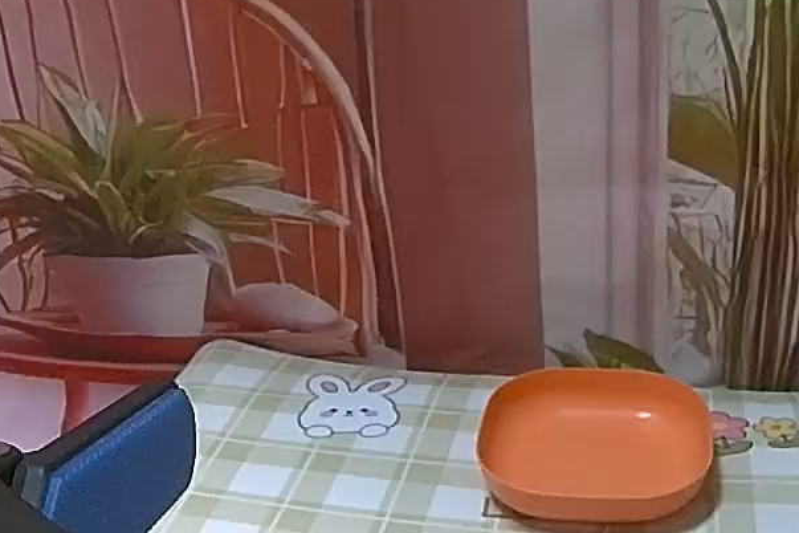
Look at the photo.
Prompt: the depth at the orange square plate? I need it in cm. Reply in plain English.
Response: It's about 64.6 centimetres away.

